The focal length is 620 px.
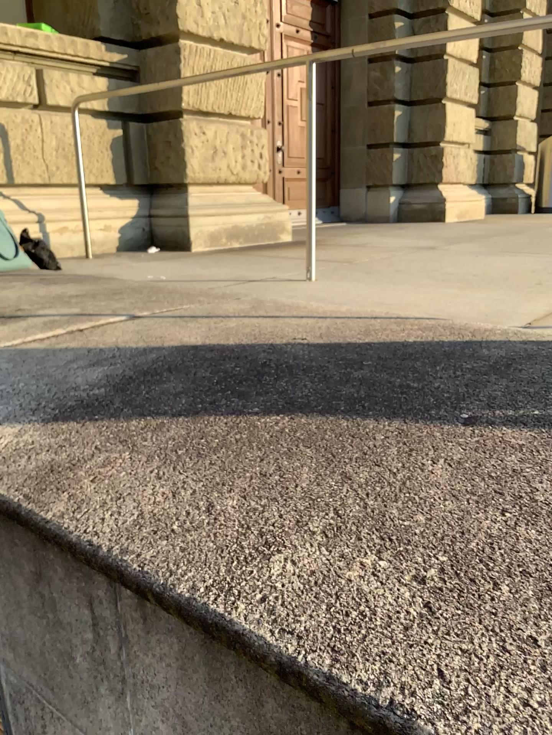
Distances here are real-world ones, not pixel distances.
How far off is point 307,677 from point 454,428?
53cm

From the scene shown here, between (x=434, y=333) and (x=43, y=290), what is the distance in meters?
1.60

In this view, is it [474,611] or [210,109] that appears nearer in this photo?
[474,611]

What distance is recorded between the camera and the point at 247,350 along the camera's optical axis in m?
1.50

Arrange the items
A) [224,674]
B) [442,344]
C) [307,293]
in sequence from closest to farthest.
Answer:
[224,674] → [442,344] → [307,293]

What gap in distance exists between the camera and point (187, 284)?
2.69 m

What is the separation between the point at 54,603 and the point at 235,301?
134 centimetres

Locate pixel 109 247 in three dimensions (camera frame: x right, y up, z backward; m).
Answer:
(-1.20, 0.82, -4.46)

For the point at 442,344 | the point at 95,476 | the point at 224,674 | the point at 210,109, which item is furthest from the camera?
the point at 210,109

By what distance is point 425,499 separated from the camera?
2.55 ft

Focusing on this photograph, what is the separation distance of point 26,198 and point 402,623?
13.3 feet

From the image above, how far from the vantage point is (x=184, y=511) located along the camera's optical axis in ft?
2.55

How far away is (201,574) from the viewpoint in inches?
25.6

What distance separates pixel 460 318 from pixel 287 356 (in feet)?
2.71

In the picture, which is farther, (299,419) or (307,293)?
(307,293)

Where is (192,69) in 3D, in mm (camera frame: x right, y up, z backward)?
(-605, 2141, -4531)

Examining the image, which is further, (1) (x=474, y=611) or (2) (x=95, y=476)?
(2) (x=95, y=476)

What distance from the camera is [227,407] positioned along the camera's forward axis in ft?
3.65

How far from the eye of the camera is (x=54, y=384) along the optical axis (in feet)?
4.17

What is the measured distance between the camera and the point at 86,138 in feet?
14.2

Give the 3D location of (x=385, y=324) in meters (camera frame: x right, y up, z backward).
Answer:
(0.33, 0.10, -1.84)

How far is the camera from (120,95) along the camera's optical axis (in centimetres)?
451

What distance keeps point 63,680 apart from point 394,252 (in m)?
3.04
